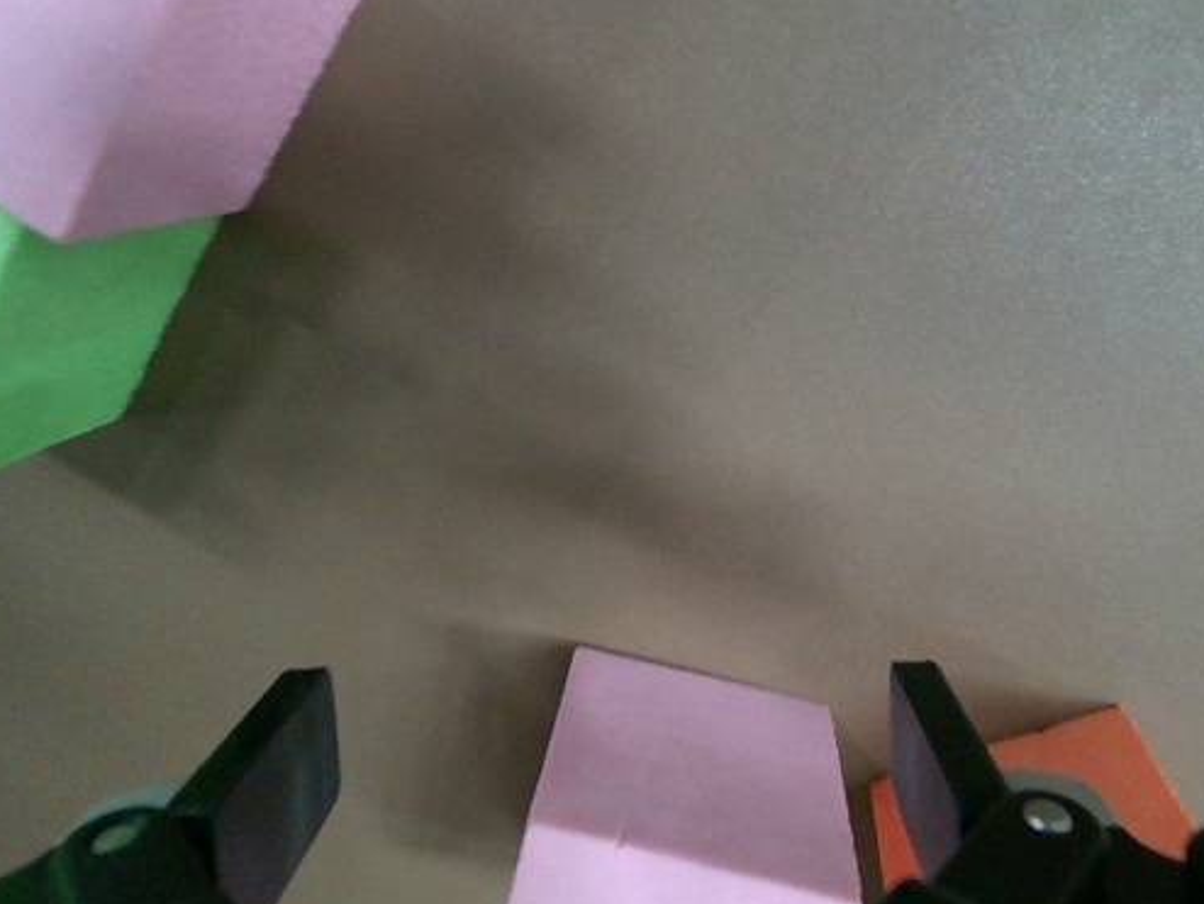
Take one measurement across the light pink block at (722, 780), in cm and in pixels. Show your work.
Real size ~ 6.4 cm
Endpoints: (539, 780), (844, 780)
Size in pixels = 844 - 539 = 305 px
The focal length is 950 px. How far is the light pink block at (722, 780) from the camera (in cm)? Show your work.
Depth = focal length * real size / size in pixels = 950 * 6.4 / 305 = 19.9 cm
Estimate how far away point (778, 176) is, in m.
0.199
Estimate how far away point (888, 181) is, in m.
0.197
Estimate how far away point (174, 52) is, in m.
0.144
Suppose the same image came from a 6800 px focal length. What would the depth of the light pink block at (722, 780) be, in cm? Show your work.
Depth = focal length * real size / size in pixels = 6800 * 6.4 / 305 = 142.7 cm
